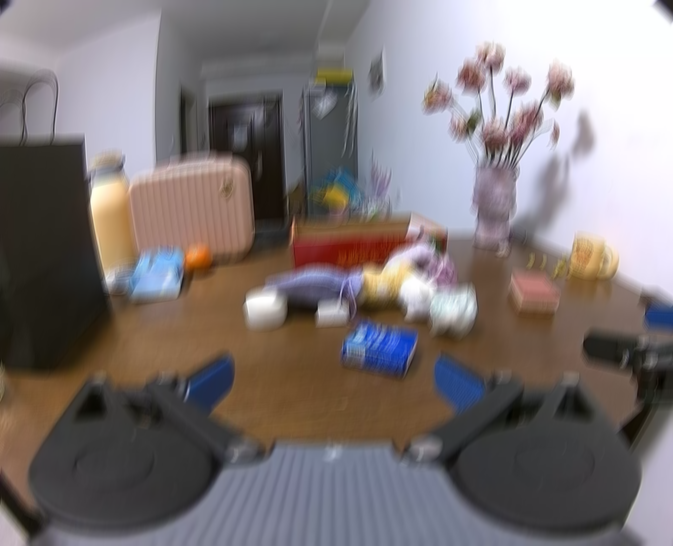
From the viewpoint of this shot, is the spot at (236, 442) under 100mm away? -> Yes
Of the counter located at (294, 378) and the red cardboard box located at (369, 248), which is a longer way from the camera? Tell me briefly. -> Probably the red cardboard box.
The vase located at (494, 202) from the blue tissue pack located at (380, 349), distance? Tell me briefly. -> Approximately 669mm.
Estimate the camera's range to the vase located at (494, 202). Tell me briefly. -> 777mm from the camera.
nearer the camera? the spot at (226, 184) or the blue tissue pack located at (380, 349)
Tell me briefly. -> the blue tissue pack located at (380, 349)
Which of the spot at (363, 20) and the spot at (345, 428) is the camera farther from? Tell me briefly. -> I think the spot at (363, 20).
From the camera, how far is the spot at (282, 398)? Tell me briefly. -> Its depth is about 294mm.
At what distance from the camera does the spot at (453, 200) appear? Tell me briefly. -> Depth: 1435mm.
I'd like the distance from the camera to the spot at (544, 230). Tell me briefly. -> The spot at (544, 230) sits about 847mm away.
